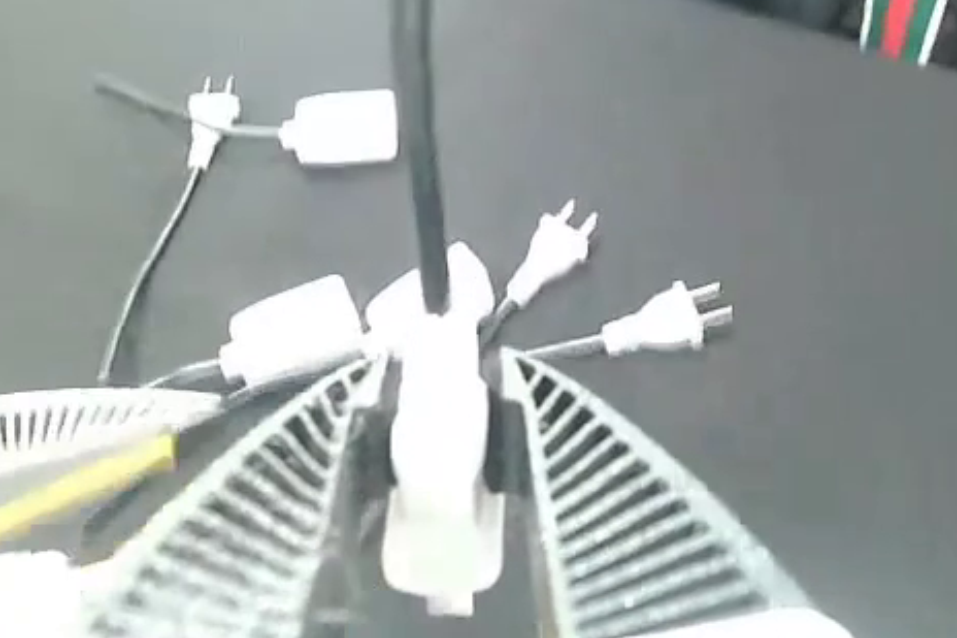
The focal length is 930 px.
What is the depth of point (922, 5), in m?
0.523
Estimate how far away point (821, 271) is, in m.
0.385
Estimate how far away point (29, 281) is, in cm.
41.8
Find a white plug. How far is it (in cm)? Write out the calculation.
Position in the image: (671, 321)
Opposite edges: (609, 322), (730, 310)
Size in pixels = √((730 − 609)² + (322 − 310)²) = 122 px
Real size ≈ 4.9 cm
Depth = focal length × real size / size in pixels = 930 × 4.9 / 122 = 37.4 cm
